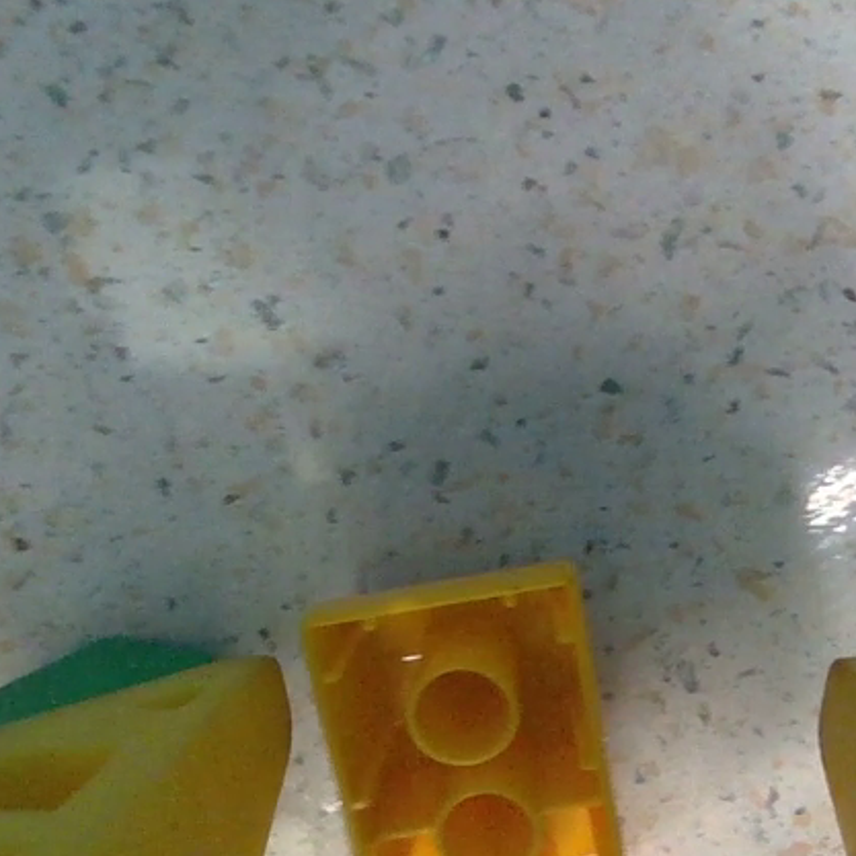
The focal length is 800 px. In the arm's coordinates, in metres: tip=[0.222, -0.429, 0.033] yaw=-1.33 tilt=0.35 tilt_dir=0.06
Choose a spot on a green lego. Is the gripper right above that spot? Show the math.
Green lego: pixel (79, 674)
Where the gripper would land: (548, 680)
Error right in the image ≈ -0.060 m
Error up in the image ≈ -0.001 m
Image right, in the arm's axes = (cos(yaw), sin(yaw)) = (cos(-1.33), sin(-1.33)) = (0.238, -0.971)
Image up, in the arm's axes = (-sin(yaw), cos(yaw)) = (0.971, 0.238)
Move = error right × image right + error up × image up = -0.060 × (0.238, -0.971) + (-0.001) × (0.971, 0.238) = (-0.015, 0.058) m
Target = tip + move = (0.222, -0.429) + (-0.015, 0.058) = (0.207, -0.371) m
Distance to move = √((-0.015)² + 0.058²) = 0.060 m
Lined up (within 0.02 m)? 0.060 ≥ 0.02, so no
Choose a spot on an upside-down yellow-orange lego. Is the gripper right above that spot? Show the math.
Upside-down yellow-orange lego: pixel (469, 740)
Where the gripper would land: (548, 680)
Error right in the image ≈ -0.009 m
Error up in the image ≈ -0.005 m
Image right, in the arm's axes = (cos(yaw), sin(yaw)) = (cos(-1.33), sin(-1.33)) = (0.238, -0.971)
Image up, in the arm's axes = (-sin(yaw), cos(yaw)) = (0.971, 0.238)
Move = error right × image right + error up × image up = -0.009 × (0.238, -0.971) + (-0.005) × (0.971, 0.238) = (-0.007, 0.008) m
Target = tip + move = (0.222, -0.429) + (-0.007, 0.008) = (0.215, -0.421) m
Distance to move = √((-0.007)² + 0.008²) = 0.011 m
Lined up (within 0.02 m)? 0.011 < 0.02, so yes
